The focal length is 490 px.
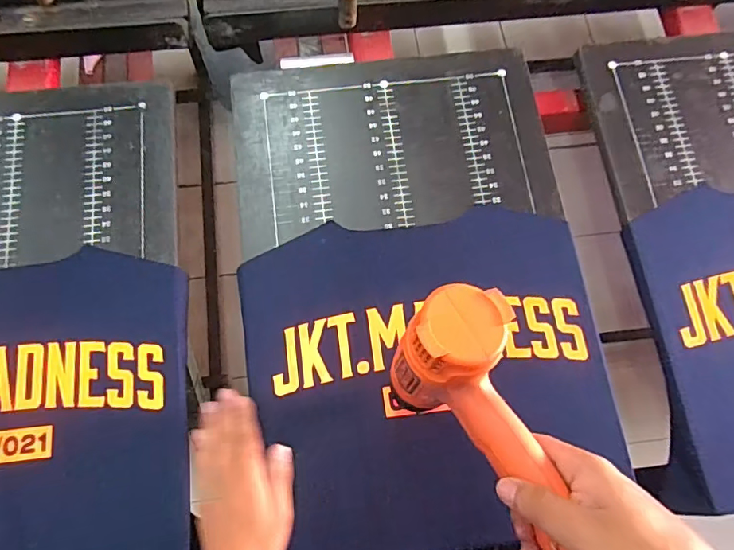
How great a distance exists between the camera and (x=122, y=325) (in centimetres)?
55.0

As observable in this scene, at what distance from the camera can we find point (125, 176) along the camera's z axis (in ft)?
1.968

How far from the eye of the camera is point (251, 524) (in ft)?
1.454

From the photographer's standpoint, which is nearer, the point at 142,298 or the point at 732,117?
the point at 142,298

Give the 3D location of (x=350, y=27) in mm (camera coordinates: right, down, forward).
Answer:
(-24, -339, 671)

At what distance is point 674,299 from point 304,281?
0.443 m

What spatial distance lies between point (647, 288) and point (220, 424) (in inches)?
20.62

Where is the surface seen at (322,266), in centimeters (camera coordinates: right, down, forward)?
(-5.3, -1.0, 57.2)

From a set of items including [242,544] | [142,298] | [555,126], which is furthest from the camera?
[555,126]

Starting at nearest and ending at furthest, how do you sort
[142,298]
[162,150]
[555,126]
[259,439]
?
[259,439] → [142,298] → [162,150] → [555,126]

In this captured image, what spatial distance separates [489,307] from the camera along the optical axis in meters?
0.338

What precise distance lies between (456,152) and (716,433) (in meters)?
0.440

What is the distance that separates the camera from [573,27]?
27.43 inches

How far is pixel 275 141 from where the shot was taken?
0.624 metres

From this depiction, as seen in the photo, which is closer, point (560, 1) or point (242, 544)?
point (242, 544)

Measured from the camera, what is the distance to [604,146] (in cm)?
66.7

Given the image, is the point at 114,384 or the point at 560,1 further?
the point at 560,1

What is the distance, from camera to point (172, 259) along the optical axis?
57.3cm

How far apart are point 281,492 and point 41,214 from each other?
1.444 ft

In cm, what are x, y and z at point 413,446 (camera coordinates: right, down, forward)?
(4.9, 18.4, 53.0)

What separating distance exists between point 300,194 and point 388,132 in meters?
0.142

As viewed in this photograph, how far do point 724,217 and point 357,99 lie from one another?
1.599ft

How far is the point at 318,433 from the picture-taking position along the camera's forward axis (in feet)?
1.743
